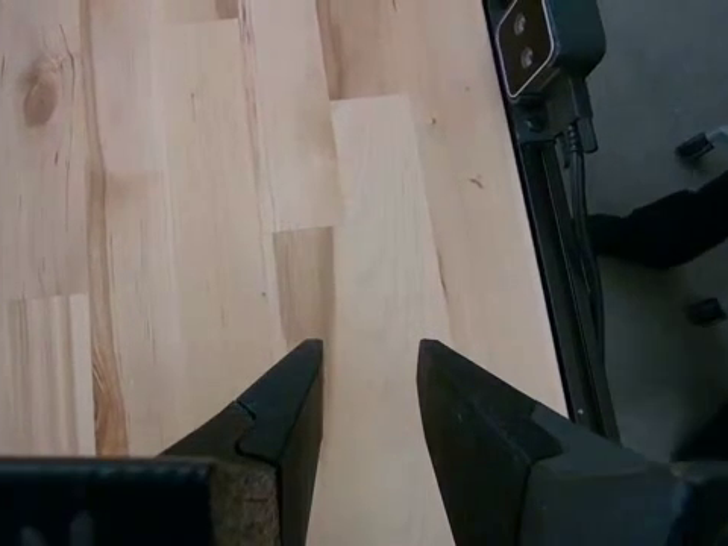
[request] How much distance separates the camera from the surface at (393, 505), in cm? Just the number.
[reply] 23.0
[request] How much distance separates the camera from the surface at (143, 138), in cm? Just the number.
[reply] 25.3
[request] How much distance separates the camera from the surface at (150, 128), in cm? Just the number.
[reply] 25.4
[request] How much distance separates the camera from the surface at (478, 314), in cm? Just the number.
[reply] 25.0
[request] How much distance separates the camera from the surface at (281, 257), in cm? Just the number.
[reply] 24.7
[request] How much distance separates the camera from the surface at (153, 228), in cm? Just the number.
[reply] 24.4
